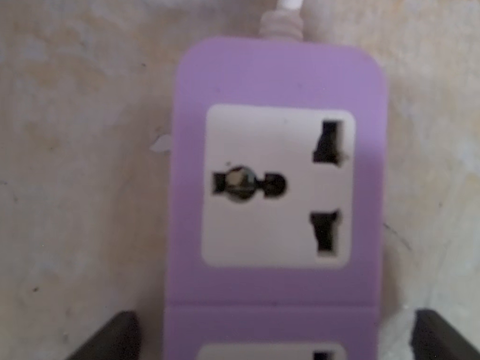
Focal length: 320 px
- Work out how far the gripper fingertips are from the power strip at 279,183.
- Around 1.9 in to the power strip at 279,183.
